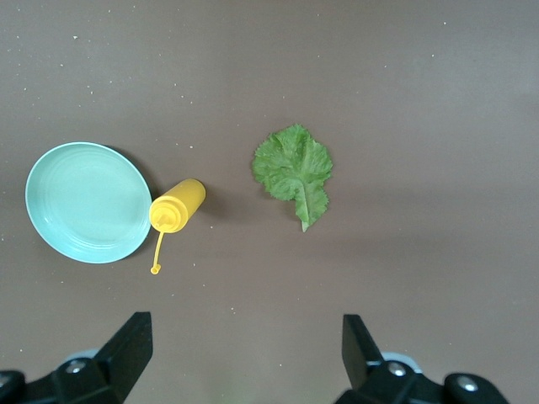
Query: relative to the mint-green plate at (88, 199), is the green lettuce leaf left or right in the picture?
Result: right
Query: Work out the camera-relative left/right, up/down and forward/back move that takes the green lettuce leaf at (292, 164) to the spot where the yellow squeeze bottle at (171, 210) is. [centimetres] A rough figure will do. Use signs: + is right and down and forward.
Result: (-15, 7, -13)
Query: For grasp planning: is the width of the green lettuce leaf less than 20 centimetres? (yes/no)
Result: yes
